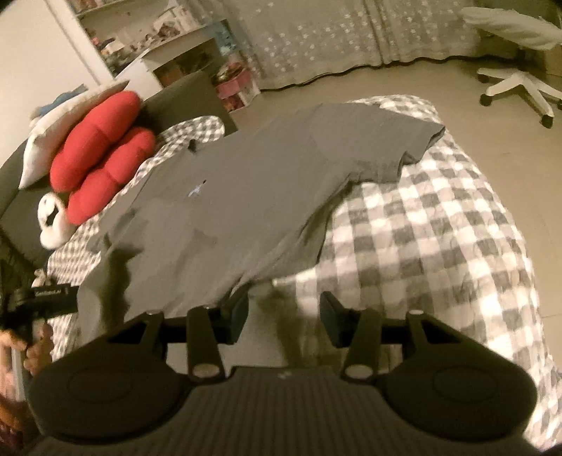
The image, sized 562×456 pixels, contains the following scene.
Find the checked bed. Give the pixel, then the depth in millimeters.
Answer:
(422, 246), 180 millimeters

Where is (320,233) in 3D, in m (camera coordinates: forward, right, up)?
(0.228, 0.034, -0.001)

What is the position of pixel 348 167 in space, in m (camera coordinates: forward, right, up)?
(0.256, 0.068, 0.067)

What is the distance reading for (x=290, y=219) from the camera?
0.807ft

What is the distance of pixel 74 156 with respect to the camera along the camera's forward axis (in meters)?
0.479

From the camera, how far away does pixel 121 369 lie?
0.164 feet

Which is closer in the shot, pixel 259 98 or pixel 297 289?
pixel 297 289

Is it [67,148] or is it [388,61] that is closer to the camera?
[67,148]

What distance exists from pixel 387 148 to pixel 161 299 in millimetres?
274

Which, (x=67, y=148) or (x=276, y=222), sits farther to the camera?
(x=67, y=148)

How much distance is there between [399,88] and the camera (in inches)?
45.53

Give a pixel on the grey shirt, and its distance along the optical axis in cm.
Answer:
(246, 196), 30.3 cm

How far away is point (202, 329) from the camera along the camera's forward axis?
0.076 meters

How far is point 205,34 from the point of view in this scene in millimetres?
1265

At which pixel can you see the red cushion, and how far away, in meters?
[102,165], 0.559 meters

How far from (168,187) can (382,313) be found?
39.2 centimetres

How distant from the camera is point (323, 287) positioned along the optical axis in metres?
0.196

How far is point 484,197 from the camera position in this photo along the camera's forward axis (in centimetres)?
18.8

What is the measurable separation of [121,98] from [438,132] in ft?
2.456

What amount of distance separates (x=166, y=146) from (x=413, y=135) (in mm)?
625
